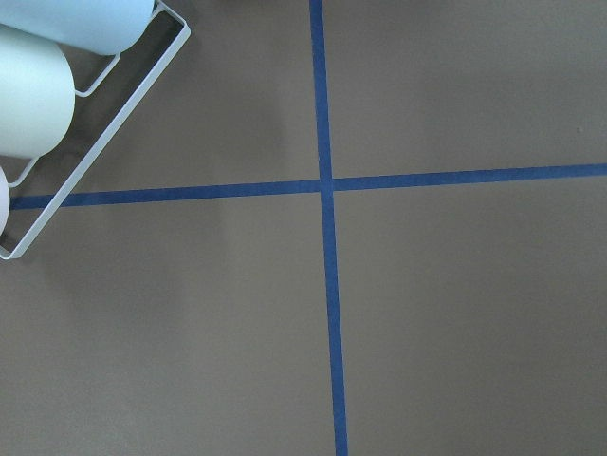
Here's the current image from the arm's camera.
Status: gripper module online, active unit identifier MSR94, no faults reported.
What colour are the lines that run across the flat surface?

The lines are blue.

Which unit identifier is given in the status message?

The unit identifier given is MSR94.

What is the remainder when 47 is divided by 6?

The remainder is 5.

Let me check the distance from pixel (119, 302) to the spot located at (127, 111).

14.7 cm

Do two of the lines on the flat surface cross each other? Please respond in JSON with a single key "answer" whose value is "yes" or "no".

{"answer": "yes"}

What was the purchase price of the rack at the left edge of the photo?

The photo cannot tell.

